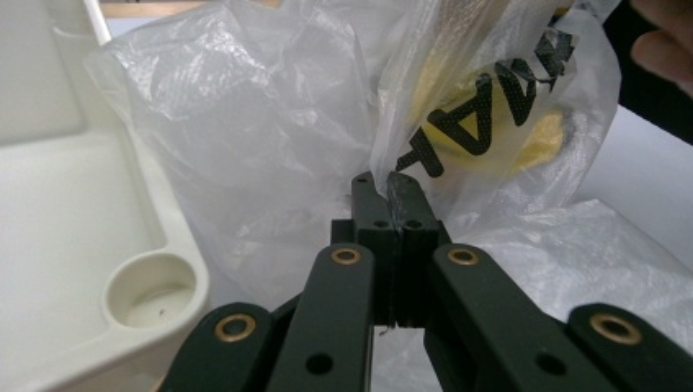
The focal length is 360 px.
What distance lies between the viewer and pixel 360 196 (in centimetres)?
9.9

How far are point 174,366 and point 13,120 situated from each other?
0.688ft

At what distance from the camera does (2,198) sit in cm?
16.4

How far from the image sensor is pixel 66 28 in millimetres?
167

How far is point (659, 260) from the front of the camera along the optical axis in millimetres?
198

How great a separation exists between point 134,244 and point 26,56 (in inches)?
4.28

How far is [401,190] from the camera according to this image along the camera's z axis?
0.100 metres

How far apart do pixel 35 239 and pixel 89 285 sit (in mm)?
37

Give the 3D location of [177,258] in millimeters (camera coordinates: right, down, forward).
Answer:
(-35, 13, 72)

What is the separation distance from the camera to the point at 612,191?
245 millimetres

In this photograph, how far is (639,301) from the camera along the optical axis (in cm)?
17.8

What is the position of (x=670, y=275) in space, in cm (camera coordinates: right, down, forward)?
(17.6, 4.3, 19.1)

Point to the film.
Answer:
[384,173]

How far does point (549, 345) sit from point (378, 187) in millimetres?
66

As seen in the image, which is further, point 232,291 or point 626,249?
point 626,249

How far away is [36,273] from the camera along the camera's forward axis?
0.469 ft

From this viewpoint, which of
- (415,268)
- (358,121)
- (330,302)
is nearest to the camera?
(330,302)

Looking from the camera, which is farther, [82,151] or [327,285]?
[82,151]
